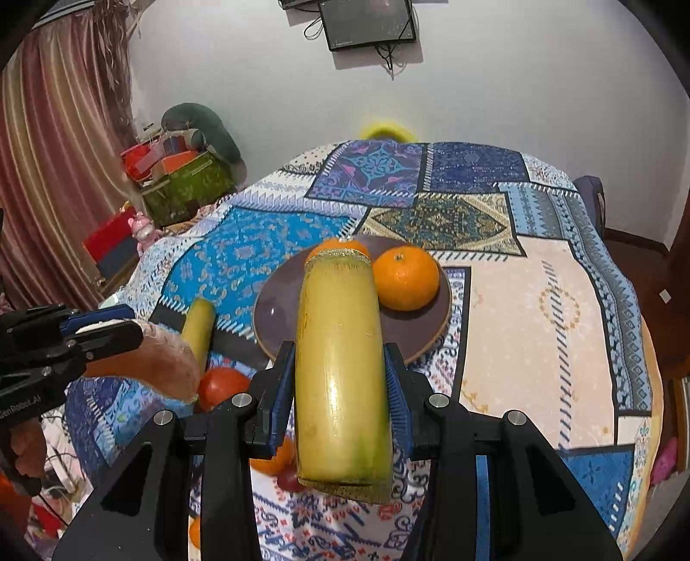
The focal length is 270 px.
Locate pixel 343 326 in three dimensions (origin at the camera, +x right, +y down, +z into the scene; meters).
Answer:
(0.003, 0.016, 0.103)

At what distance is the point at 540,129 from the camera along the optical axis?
32.54 inches

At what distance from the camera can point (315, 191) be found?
48.6cm

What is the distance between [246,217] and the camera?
474mm

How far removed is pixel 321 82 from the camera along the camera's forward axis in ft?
3.418

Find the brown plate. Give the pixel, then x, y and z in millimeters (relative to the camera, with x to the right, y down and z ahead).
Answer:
(276, 311), at (-62, 26, 271)

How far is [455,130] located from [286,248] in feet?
3.779

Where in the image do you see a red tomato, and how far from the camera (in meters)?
[222, 386], 0.186 meters

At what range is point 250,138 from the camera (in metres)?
1.362

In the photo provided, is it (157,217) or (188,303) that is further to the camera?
(157,217)

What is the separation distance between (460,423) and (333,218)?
0.400 meters

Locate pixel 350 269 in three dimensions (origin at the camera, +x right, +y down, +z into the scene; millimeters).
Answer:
(6, -8, 123)

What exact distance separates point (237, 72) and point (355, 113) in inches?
29.23

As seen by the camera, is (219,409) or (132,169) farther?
(132,169)

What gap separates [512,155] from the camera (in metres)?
0.412

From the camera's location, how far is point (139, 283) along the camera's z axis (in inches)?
13.89

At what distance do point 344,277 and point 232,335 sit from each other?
19.6 cm

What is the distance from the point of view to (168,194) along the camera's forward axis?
124.1 centimetres

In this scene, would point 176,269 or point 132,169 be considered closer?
point 176,269
